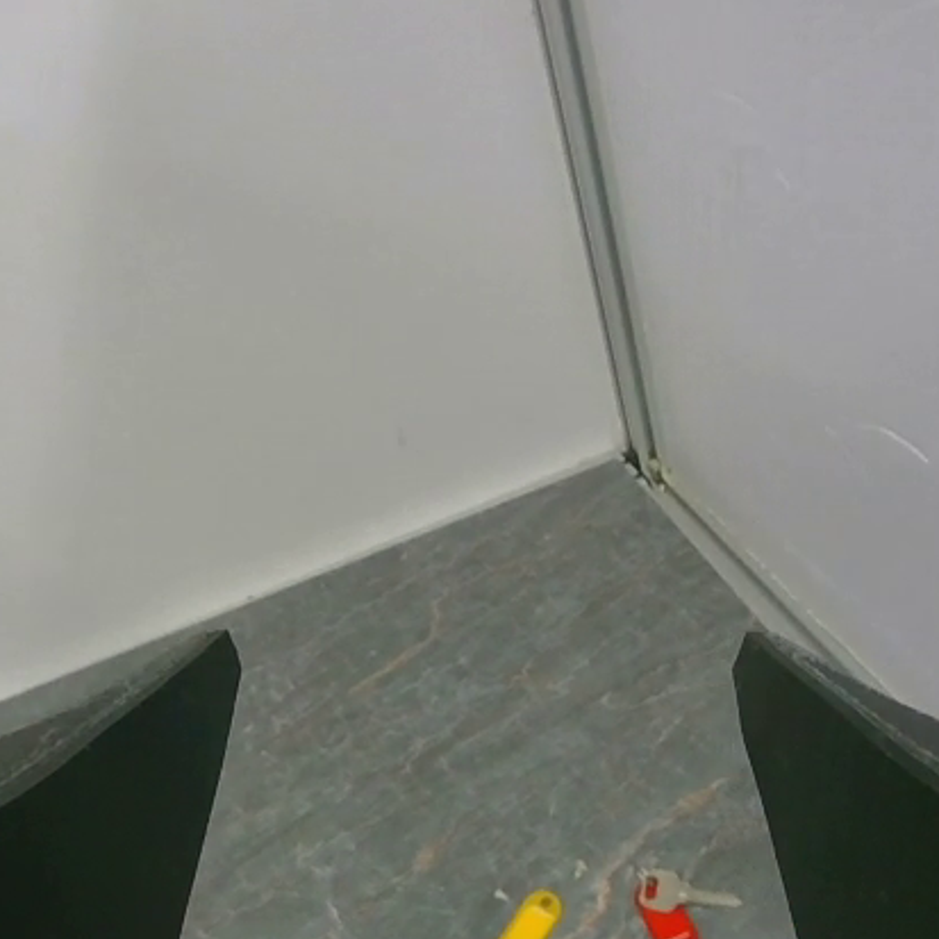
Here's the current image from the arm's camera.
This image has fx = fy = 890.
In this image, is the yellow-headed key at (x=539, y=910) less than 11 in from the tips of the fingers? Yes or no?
no
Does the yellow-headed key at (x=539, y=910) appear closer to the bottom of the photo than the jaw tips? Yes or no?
yes
